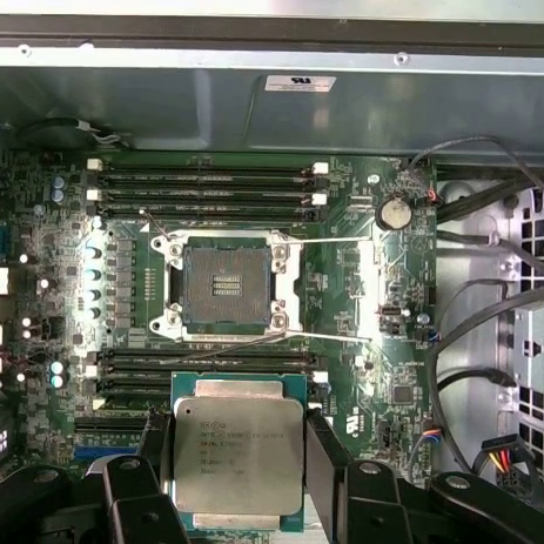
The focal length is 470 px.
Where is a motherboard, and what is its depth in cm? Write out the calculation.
Location: (156, 264)
Opposite edges: (10, 312), (433, 309)
Size in the image = sqrt((433 - 10)**2 + (312 - 309)**2) = 423 px
Physical size ~ 29.0 cm
Distance from the camera = focal length * physical size / size in the image = 470 * 29.0 / 423 = 32.2 cm
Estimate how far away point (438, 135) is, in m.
0.279
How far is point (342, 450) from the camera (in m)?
0.124
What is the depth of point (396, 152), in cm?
31.4
